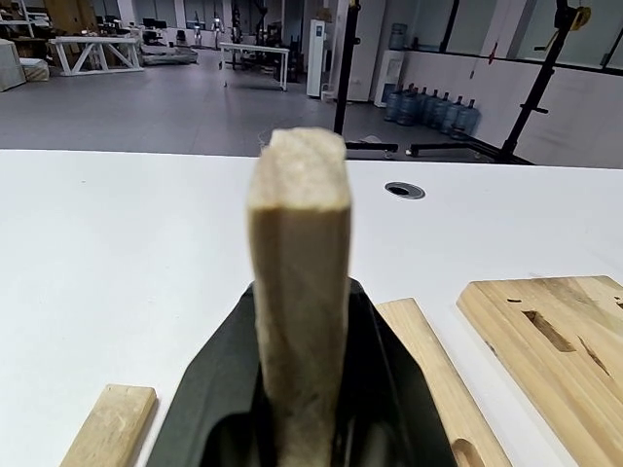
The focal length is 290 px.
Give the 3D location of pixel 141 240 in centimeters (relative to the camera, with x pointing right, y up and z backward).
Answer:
(-15.8, 1.3, -27.7)

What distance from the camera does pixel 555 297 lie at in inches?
8.71

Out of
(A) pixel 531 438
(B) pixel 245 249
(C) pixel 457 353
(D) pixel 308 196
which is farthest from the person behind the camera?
(B) pixel 245 249

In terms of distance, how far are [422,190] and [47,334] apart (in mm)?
448

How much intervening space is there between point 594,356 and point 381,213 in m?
0.240

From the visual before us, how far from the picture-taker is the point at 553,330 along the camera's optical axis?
19.3 centimetres

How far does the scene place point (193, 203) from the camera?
0.343m

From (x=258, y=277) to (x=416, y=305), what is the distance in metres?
0.180

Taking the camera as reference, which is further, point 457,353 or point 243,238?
point 243,238

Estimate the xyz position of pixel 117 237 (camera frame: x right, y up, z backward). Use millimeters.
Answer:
(-180, 16, -276)

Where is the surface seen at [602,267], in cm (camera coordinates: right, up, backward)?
(31.4, -1.3, -31.8)

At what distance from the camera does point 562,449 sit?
159 mm

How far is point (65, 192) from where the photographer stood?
1.102 feet

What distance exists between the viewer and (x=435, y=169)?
0.526 meters

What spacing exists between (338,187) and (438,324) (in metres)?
0.212

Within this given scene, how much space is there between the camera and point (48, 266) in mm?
238

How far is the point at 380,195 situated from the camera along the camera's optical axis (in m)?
0.416

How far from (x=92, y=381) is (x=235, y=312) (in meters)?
0.151

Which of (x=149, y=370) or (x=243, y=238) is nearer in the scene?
(x=149, y=370)

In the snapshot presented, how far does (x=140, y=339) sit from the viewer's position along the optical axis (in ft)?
0.631

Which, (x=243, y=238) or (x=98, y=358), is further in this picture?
(x=243, y=238)

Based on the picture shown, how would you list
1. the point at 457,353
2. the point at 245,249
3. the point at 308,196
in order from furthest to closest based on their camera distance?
the point at 245,249, the point at 457,353, the point at 308,196

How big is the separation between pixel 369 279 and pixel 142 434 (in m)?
0.191
